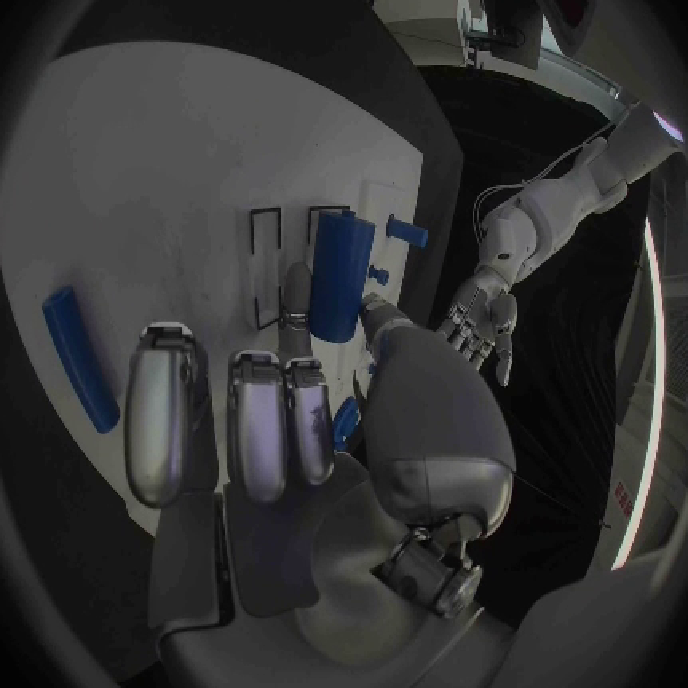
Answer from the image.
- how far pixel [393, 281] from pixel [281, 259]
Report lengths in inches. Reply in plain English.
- Straight line: 8.3 inches.
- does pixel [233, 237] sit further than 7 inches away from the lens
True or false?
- false
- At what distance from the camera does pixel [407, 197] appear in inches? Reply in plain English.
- It's roughly 9.8 inches from the lens.
